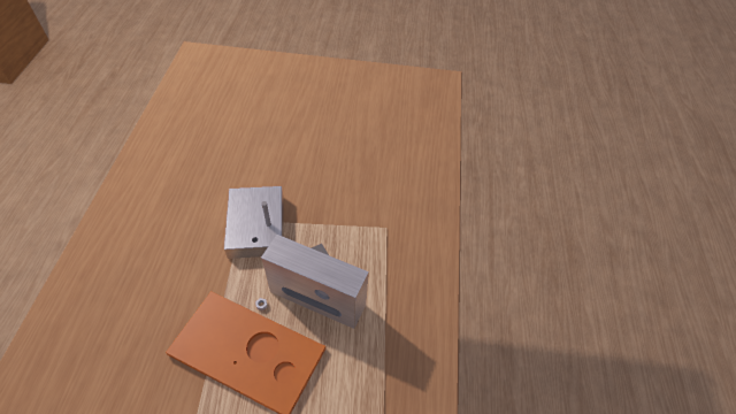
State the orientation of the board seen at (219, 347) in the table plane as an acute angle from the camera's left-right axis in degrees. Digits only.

25

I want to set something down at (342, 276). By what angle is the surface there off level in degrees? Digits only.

0

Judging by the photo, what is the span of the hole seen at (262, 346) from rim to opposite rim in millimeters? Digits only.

38

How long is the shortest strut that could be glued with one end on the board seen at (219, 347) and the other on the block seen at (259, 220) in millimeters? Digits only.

54

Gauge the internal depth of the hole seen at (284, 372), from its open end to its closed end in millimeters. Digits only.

5

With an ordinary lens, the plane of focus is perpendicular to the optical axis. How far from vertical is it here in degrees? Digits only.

53

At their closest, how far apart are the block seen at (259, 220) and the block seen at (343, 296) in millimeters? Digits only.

23

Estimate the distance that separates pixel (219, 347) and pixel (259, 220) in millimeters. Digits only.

177

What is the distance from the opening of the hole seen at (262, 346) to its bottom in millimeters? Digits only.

6

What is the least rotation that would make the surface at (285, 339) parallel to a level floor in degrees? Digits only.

0

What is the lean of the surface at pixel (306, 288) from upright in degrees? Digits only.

2

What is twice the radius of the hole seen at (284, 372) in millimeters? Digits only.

26

